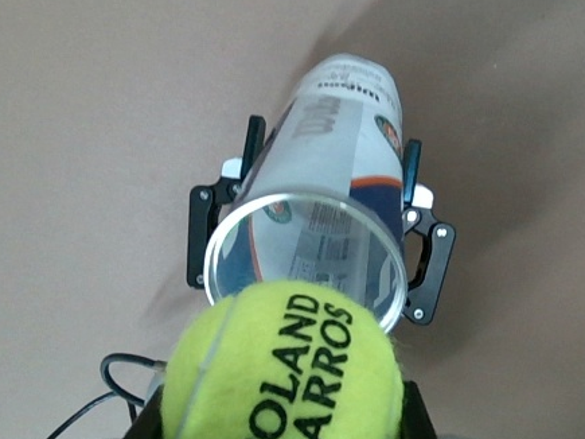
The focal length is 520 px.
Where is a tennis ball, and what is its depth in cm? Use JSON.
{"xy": [281, 406], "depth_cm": 11.5}
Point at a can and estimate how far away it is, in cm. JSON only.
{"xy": [314, 217], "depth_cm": 20.4}
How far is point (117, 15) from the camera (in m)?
0.35
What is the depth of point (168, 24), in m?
0.35
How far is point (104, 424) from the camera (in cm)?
58.6
